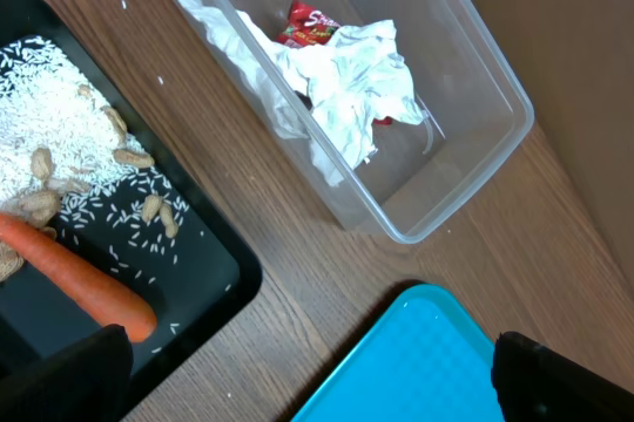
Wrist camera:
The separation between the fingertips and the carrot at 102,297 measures 224 millimetres.
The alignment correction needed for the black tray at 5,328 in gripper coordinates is 215 millimetres left and 117 millimetres down.
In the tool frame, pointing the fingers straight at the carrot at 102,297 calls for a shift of 146 millimetres left and 96 millimetres down.
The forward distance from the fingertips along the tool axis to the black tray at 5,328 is 130 millimetres.
